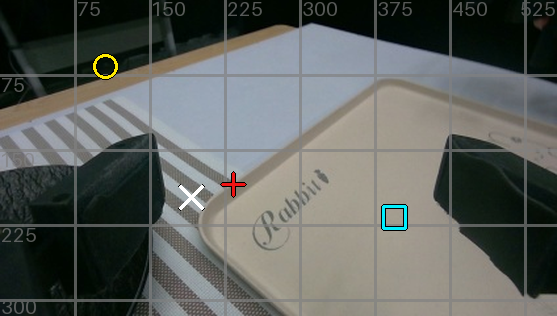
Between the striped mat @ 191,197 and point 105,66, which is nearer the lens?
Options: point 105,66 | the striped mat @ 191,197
the striped mat @ 191,197
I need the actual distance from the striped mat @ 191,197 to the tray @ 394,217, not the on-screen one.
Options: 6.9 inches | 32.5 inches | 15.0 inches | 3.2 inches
6.9 inches
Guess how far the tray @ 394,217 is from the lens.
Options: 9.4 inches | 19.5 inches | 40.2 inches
9.4 inches
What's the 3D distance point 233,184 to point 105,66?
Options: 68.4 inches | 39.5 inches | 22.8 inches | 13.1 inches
68.4 inches
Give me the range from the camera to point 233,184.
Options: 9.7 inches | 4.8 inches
9.7 inches
